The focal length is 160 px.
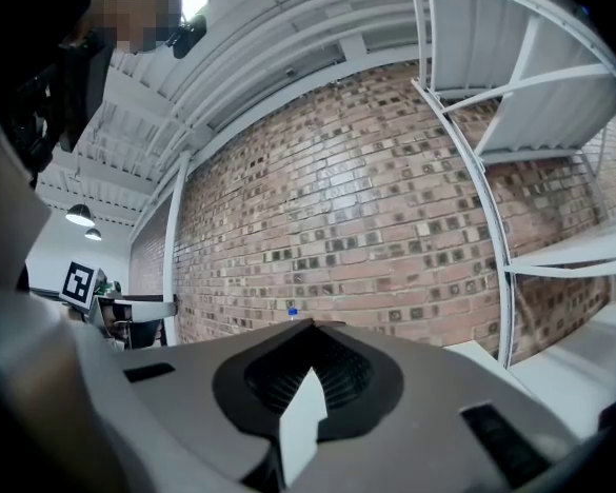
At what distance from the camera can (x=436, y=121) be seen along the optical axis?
0.49m

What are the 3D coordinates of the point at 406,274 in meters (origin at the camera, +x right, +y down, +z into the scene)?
(0.360, 0.105, 0.521)

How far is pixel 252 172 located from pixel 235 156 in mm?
351

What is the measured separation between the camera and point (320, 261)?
684 mm

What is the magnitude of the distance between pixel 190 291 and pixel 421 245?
5.493 feet

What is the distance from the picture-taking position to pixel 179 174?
1.34 meters

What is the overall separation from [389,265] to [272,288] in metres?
0.55

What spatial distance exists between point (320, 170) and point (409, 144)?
1.425 ft

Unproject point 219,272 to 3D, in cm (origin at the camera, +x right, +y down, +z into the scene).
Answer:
(-60.7, 18.2, 101.1)

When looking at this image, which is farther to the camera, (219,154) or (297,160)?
(219,154)

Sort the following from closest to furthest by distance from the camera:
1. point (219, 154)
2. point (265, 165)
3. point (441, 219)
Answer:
point (441, 219), point (265, 165), point (219, 154)

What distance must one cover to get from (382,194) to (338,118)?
1.782 feet

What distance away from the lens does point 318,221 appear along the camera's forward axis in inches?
28.01

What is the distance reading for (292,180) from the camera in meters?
0.81

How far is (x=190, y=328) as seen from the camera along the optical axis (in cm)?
117.5

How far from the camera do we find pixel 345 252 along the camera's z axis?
2.093 feet

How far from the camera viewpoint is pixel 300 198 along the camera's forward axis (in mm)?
773

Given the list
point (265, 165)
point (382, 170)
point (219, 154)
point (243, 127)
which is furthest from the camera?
point (219, 154)

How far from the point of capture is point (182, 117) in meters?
1.09

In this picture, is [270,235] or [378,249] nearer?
[378,249]

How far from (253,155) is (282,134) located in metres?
0.27

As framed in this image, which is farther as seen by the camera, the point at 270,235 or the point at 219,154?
the point at 219,154

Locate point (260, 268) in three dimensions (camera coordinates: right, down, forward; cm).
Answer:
(-25.6, 11.8, 83.7)
